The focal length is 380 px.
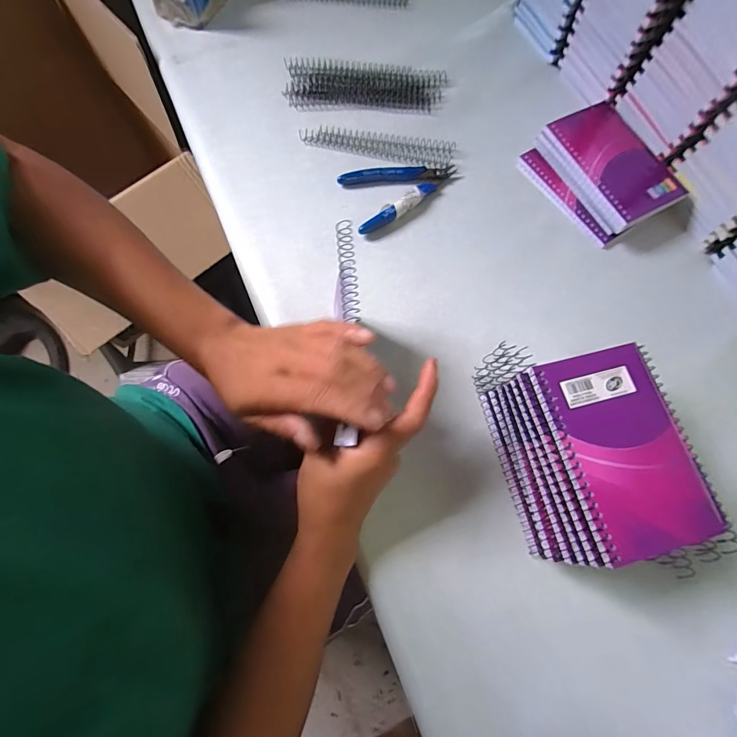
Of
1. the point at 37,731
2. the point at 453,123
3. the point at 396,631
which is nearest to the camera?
the point at 37,731

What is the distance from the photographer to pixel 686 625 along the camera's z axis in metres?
0.29

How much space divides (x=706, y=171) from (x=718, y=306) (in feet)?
0.42

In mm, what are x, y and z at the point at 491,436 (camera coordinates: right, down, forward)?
(102, 56, 317)

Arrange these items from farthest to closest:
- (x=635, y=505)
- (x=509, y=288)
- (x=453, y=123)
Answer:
1. (x=453, y=123)
2. (x=509, y=288)
3. (x=635, y=505)

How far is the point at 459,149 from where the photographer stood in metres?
0.41

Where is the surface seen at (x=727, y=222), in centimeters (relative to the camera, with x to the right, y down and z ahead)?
(33.4, -13.6, 35.5)

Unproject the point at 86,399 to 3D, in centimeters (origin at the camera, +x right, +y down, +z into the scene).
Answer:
(-18.7, 2.1, 25.3)

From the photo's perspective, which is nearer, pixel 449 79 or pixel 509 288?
pixel 509 288

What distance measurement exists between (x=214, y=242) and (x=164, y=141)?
0.17 m

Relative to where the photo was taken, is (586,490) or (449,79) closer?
(586,490)

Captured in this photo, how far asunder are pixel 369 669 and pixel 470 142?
1138mm

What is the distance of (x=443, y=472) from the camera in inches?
12.34

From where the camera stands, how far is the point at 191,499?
0.32 meters

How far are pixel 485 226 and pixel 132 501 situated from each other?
381mm

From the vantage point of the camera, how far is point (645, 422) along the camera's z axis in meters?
0.26

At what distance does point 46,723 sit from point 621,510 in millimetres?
308

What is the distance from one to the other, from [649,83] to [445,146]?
0.21m

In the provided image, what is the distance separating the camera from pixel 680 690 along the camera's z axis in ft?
0.91

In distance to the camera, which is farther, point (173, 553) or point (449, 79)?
point (449, 79)

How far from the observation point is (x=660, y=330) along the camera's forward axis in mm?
364

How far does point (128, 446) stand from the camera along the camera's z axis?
0.27m

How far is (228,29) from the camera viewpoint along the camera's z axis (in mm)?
450
